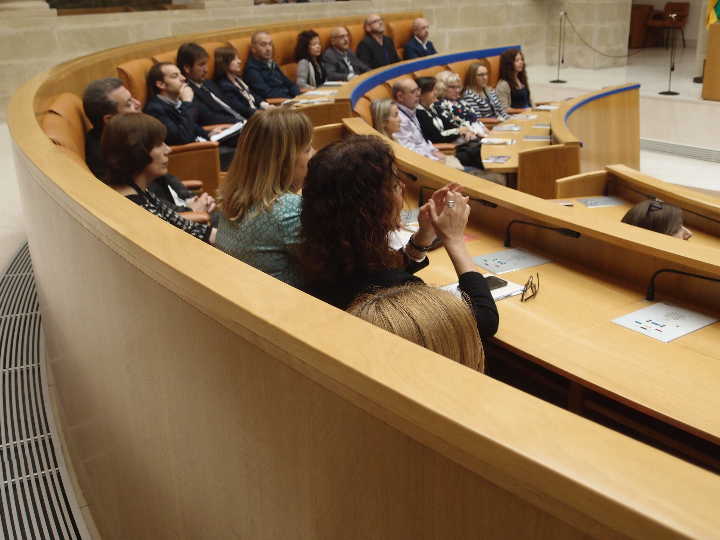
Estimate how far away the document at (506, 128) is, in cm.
718.7
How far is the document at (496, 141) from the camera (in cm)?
643.8
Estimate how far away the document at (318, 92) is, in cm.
767.2
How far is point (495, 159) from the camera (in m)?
5.835
